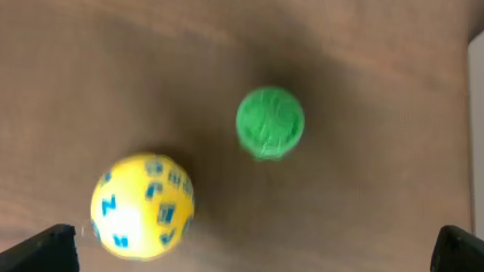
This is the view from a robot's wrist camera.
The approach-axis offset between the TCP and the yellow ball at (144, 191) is 108 millimetres.
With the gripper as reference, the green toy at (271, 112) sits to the right.
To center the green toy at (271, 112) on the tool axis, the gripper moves 17 millimetres right and 51 millimetres down.
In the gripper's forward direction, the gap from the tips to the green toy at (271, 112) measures 184 millimetres.
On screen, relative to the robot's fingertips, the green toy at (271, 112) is higher.
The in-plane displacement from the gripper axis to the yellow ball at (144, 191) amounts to 63 millimetres left and 67 millimetres down.
